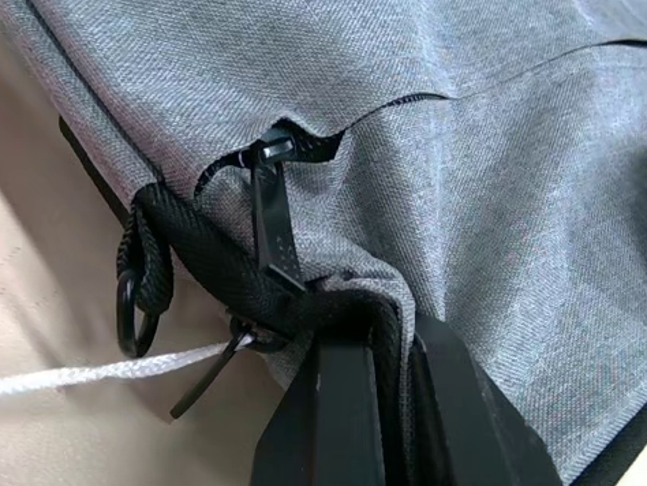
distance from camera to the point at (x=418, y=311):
8 cm
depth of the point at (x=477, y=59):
14 cm
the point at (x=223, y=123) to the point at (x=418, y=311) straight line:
5 cm
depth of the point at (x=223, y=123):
10 cm
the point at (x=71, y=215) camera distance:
12 cm
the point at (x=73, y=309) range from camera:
11 cm
